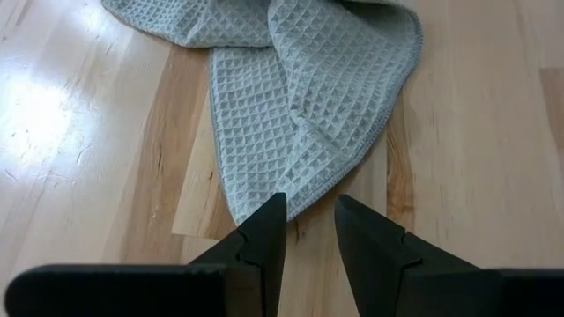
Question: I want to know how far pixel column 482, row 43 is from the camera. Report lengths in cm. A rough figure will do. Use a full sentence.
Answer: The estimated depth of pixel column 482, row 43 from the camera is 20 cm.

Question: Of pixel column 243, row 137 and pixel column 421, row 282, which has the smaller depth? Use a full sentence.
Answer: Of pixel column 243, row 137 and pixel column 421, row 282, the camera is closer to pixel column 421, row 282.

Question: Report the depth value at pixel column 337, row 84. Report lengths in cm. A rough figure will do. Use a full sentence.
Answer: From the lens, pixel column 337, row 84 is about 20 cm away.

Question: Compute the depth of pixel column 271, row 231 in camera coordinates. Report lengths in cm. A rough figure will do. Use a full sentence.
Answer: As far as I can tell, pixel column 271, row 231 is 8 cm from the camera.

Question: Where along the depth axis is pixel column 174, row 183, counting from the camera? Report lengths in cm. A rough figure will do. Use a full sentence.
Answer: From where the picture was taken, pixel column 174, row 183 is about 20 cm away.

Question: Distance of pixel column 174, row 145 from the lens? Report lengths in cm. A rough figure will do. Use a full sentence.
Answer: In this image, the depth of pixel column 174, row 145 is roughly 21 cm.

